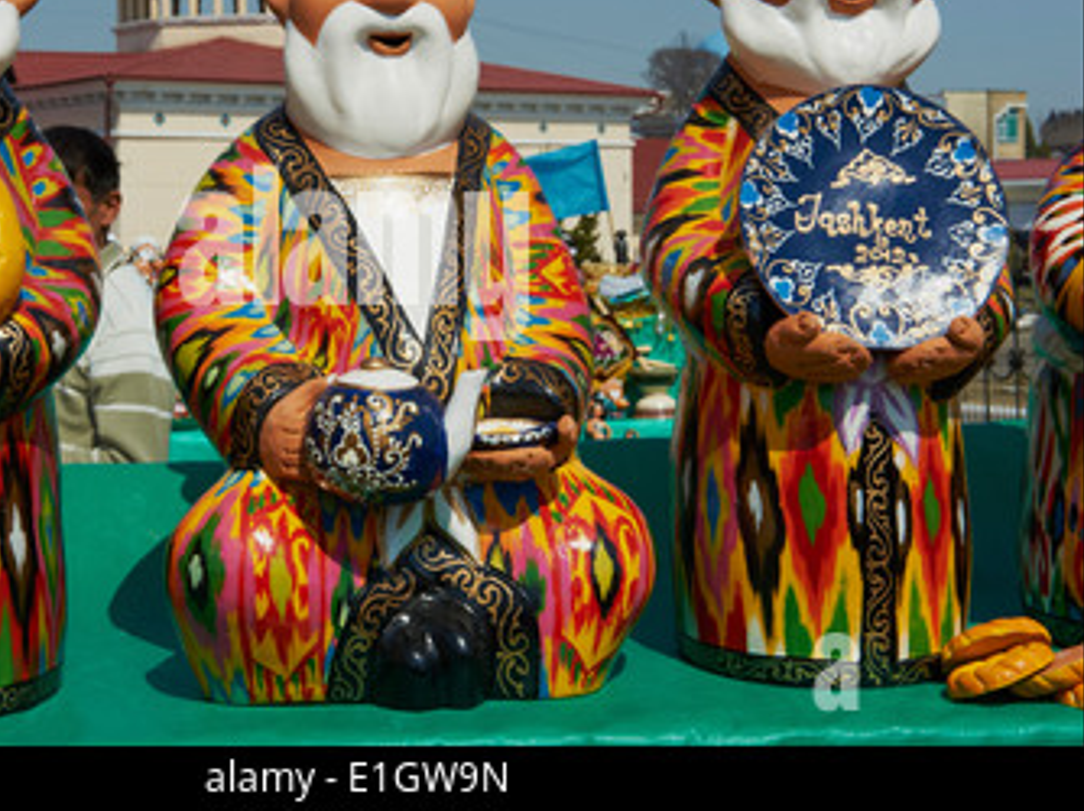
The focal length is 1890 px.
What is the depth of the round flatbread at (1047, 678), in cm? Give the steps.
Edges: (1013, 687), (1082, 687)
Actual size ≈ 12.8 cm
Apparent size = 1082 - 1013 = 69 px
Depth = focal length * actual size / apparent size = 1890 * 12.8 / 69 = 350.6 cm
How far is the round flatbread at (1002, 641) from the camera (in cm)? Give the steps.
Edges: (943, 660), (1048, 632)
Actual size ≈ 20.3 cm
Apparent size = sqrt((1048 - 943)^2 + (660 - 632)^2) = 109 px
Depth = focal length * actual size / apparent size = 1890 * 20.3 / 109 = 352.0 cm
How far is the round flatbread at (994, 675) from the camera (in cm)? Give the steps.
Edges: (947, 690), (1054, 652)
Actual size ≈ 21.2 cm
Apparent size = sqrt((1054 - 947)^2 + (690 - 652)^2) = 114 px
Depth = focal length * actual size / apparent size = 1890 * 21.2 / 114 = 351.5 cm
